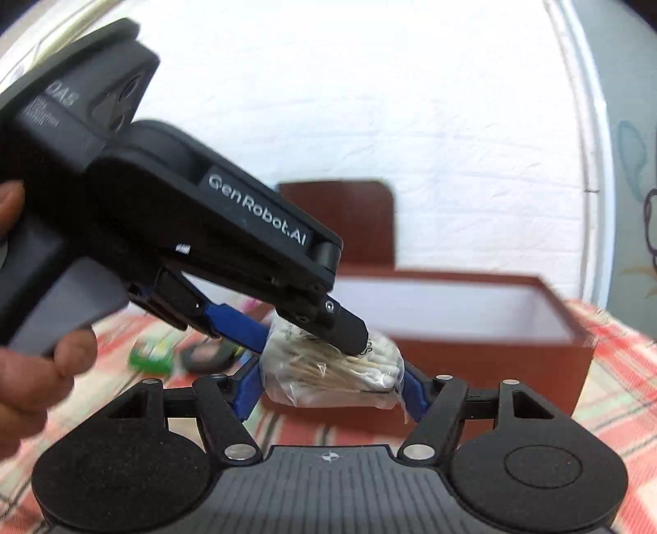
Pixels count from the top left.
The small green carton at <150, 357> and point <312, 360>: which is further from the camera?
the small green carton at <150, 357>

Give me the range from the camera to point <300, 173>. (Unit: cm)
51.7 cm

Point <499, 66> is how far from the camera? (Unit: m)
0.424 m

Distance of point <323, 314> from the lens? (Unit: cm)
10.5 cm

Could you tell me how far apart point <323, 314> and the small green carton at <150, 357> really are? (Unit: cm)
32.6 cm

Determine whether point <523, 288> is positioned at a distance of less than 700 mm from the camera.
yes

